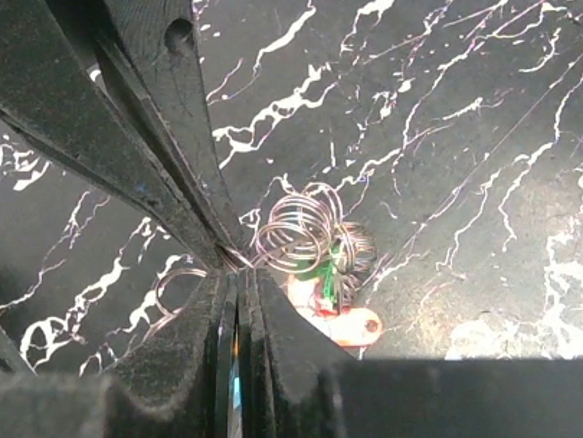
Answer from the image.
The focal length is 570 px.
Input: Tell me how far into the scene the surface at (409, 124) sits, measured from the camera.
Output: The distance from the camera to the surface at (409, 124) is 36.8 cm.
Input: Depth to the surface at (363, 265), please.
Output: The surface at (363, 265) lies at roughly 34.6 cm from the camera.
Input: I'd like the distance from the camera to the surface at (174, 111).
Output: The camera is separated from the surface at (174, 111) by 13.3 cm.
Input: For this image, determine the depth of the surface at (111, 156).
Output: The distance between the lens and the surface at (111, 156) is 12.9 cm.
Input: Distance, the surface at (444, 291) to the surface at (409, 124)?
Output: The distance from the surface at (444, 291) to the surface at (409, 124) is 10.8 cm.
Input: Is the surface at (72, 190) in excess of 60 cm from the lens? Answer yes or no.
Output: no
